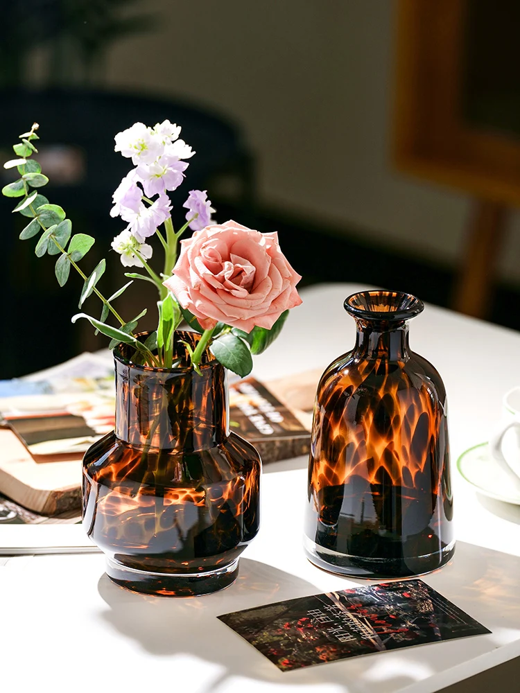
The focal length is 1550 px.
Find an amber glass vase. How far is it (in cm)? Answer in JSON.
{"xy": [379, 451], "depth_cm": 104.9}
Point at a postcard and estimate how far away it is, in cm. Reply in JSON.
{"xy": [351, 623], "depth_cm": 101.5}
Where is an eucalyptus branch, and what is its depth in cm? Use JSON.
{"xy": [79, 270], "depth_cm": 101.1}
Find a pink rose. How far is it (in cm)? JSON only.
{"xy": [234, 278], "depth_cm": 95.3}
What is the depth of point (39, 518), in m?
1.142
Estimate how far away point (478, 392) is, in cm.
141.6
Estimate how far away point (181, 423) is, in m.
1.012
